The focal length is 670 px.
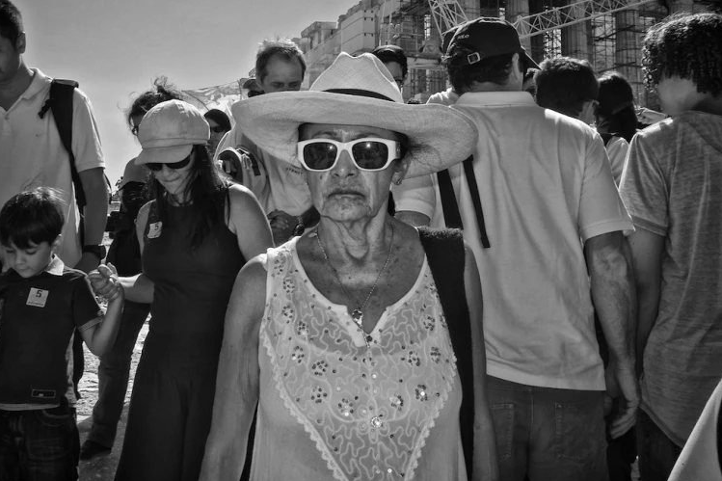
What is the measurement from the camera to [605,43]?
44699 millimetres

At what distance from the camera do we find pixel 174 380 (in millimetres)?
2879

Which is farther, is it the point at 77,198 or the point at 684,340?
the point at 77,198

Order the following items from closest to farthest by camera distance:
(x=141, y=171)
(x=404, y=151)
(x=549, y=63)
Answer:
(x=404, y=151) < (x=549, y=63) < (x=141, y=171)

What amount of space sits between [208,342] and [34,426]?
948 millimetres

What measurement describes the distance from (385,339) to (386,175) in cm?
53

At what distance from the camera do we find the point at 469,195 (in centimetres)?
283

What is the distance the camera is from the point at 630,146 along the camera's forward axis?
9.11 feet

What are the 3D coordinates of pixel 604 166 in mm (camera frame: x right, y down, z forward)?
(1046, -318, 2870)

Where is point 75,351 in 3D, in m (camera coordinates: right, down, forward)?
(-1.64, 0.64, 3.82)

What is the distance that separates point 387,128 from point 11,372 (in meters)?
2.23

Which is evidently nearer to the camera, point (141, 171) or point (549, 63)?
point (549, 63)

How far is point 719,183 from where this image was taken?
2.53 metres

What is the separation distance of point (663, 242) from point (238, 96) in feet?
33.4

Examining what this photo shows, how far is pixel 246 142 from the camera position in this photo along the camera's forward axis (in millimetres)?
4415

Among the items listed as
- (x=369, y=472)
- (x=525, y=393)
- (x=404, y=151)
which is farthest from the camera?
(x=525, y=393)

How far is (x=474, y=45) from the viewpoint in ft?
9.76

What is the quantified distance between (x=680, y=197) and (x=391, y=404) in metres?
1.52

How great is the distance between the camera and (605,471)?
274cm

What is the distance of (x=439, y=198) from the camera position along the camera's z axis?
9.56ft

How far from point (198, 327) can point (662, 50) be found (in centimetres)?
227

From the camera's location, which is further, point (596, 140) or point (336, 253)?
point (596, 140)

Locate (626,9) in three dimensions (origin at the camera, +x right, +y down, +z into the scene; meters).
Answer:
(16.28, -14.21, 41.14)
